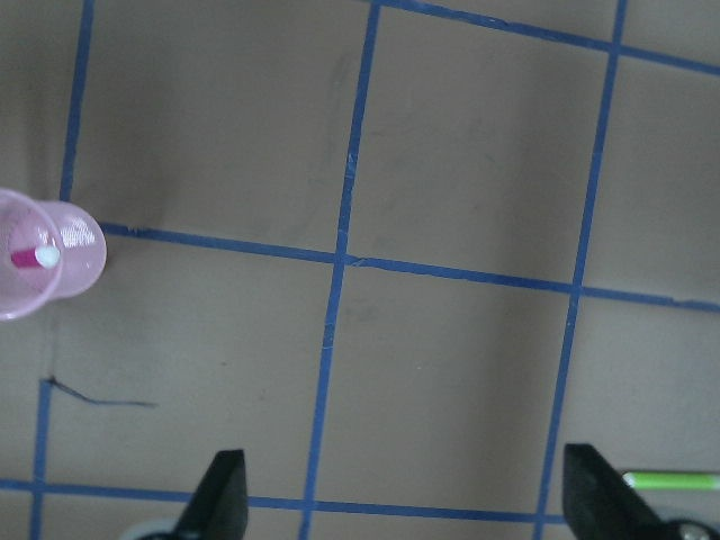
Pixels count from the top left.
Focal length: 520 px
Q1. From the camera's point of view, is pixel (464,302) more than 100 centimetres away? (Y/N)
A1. N

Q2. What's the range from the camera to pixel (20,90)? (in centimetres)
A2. Approximately 44.7 centimetres

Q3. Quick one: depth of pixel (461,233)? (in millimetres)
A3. Approximately 503 millimetres

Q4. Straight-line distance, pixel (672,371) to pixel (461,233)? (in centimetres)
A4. Approximately 26.8 centimetres

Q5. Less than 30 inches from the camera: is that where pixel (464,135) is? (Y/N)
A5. Y

